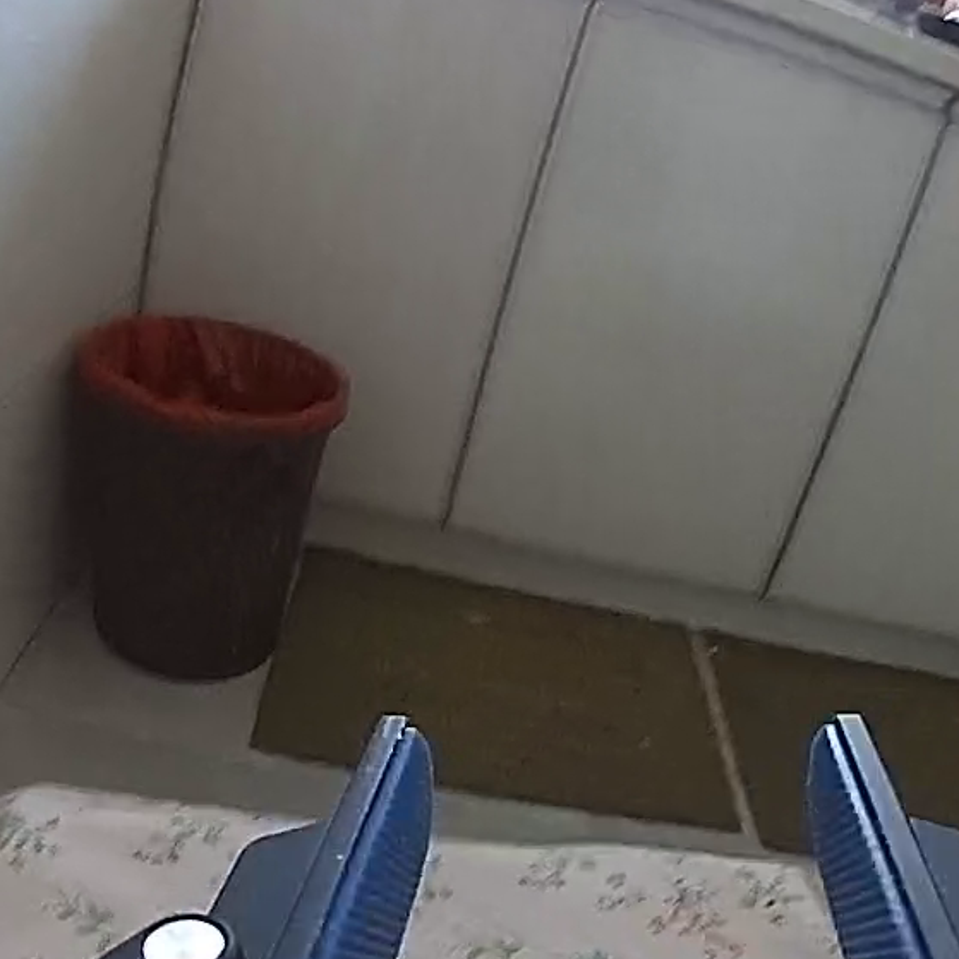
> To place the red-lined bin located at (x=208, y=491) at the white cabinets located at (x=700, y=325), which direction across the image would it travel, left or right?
right
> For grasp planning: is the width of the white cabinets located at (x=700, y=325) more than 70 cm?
nope
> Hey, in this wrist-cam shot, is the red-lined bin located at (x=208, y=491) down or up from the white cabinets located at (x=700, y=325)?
down
